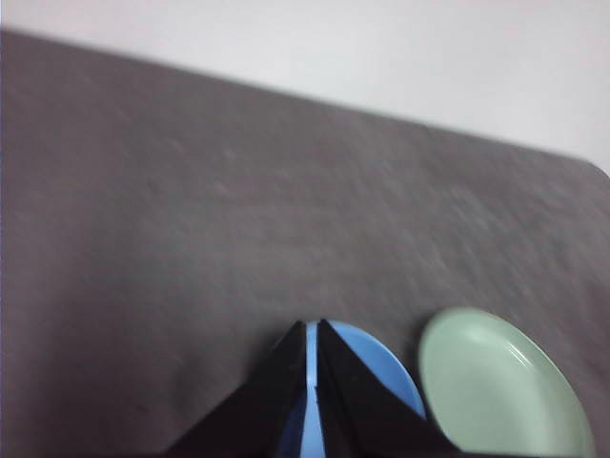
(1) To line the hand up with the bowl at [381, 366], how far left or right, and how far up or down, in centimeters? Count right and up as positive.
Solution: 6.0, -17.8
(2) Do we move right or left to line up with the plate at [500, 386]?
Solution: right
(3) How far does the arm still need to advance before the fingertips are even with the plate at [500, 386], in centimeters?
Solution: 28.0
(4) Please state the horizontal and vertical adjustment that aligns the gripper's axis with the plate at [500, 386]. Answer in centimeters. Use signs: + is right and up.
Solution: 20.5, -25.6
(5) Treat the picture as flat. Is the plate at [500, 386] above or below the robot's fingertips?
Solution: below
